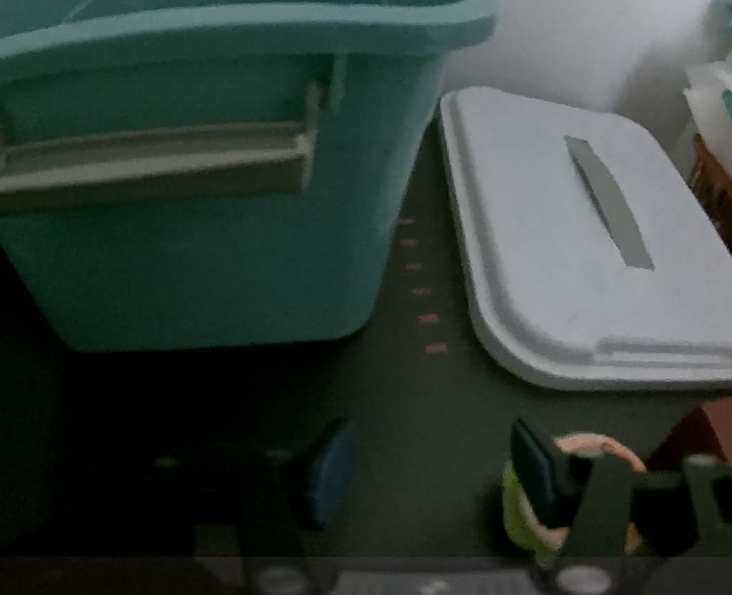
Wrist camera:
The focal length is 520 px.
The camera's distance to the spot at (363,26) comes out to 10.3 centimetres.
The camera's distance to the spot at (56,156) comes out to 11.6 centimetres.
As far as I can tell, the spot at (687,306) is 24.2 centimetres from the camera.
The distance between the lens and the spot at (537,406) is 21.9 centimetres.
